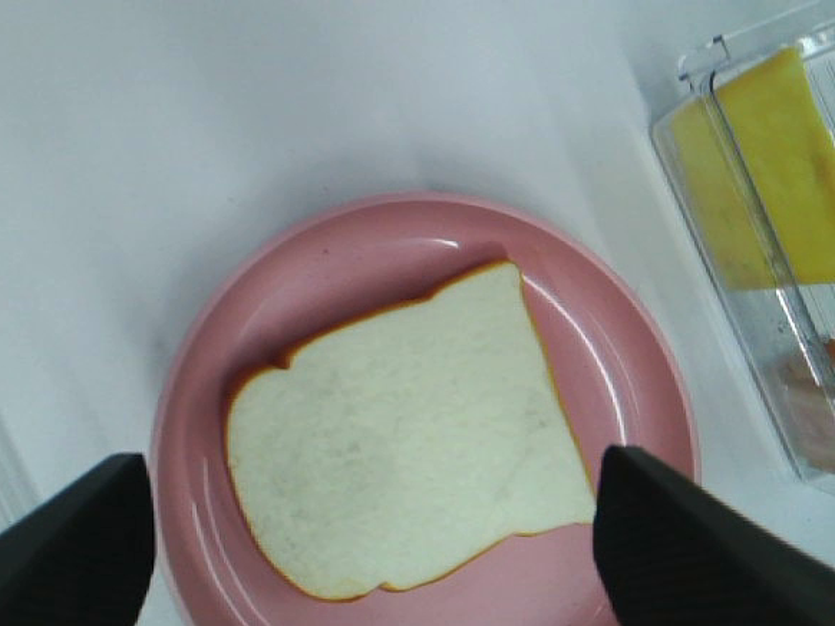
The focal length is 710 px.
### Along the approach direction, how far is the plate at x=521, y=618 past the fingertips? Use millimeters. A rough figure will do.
127

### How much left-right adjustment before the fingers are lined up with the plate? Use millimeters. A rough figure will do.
right 63

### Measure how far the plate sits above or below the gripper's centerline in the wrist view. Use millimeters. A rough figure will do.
down 148

